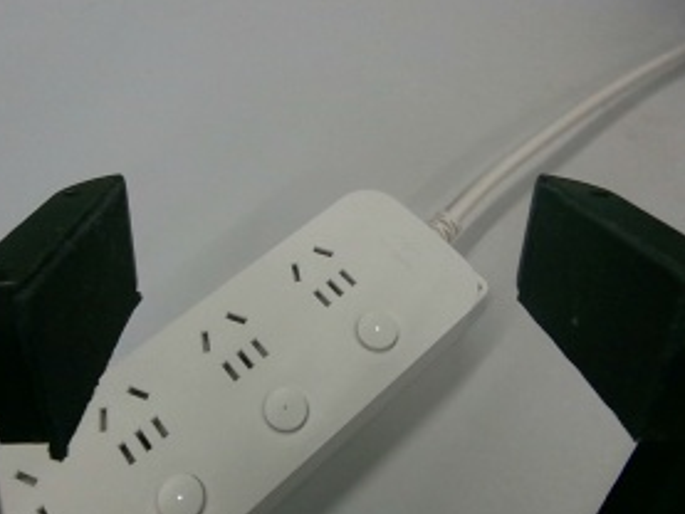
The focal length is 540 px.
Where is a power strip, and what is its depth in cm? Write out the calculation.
Position in the image: (228, 406)
Opposite edges: (183, 318), (300, 477)
Size in pixels = sqrt((300 - 183)^2 + (477 - 318)^2) = 197 px
True size: about 6.9 cm
Depth = focal length * true size / size in pixels = 540 * 6.9 / 197 = 18.9 cm
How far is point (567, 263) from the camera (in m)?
0.095
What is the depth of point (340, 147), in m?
0.279
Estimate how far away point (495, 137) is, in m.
0.279
